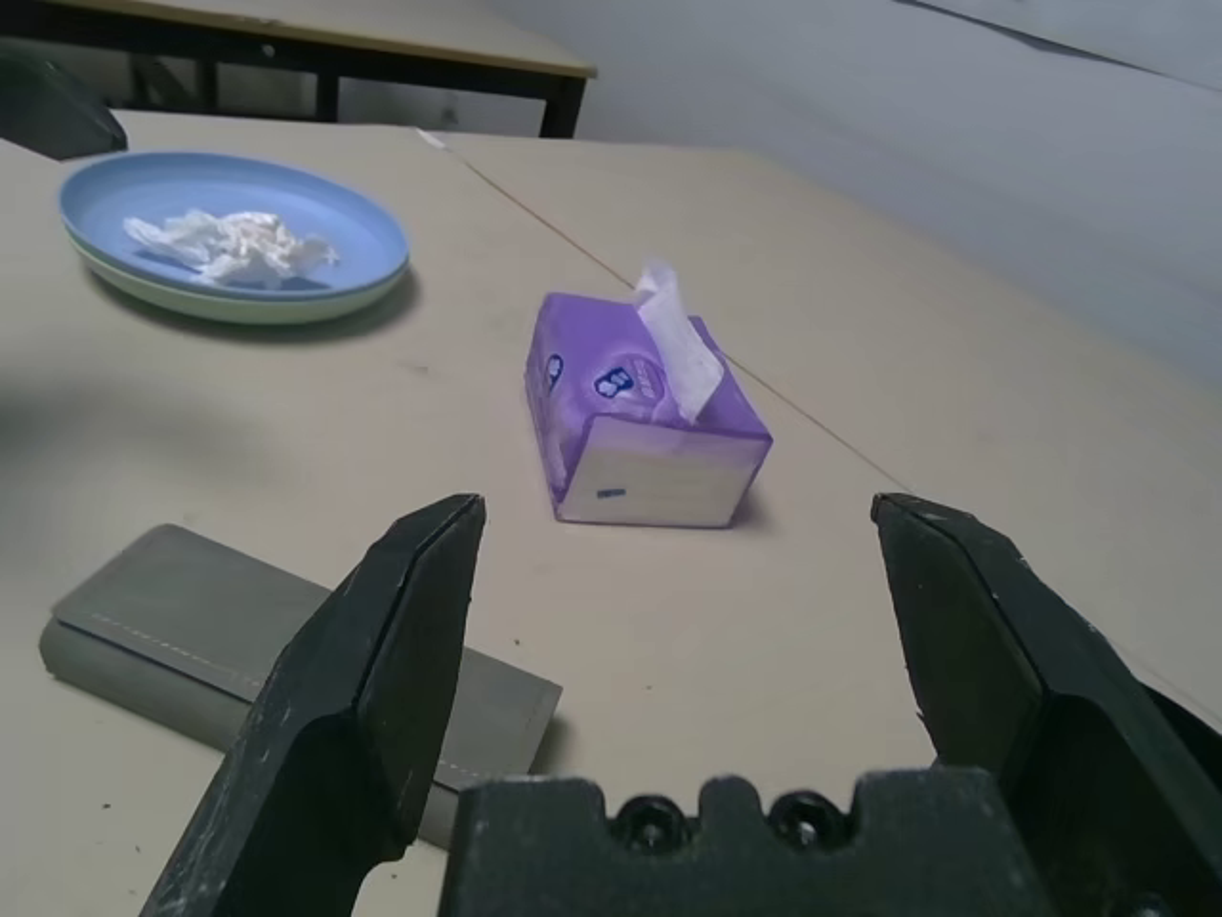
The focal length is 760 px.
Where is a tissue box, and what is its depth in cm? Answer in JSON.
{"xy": [625, 463], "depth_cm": 34.6}
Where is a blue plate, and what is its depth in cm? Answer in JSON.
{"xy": [149, 186], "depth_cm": 47.6}
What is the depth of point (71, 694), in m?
0.228
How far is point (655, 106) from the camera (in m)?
1.899
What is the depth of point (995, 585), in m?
0.092
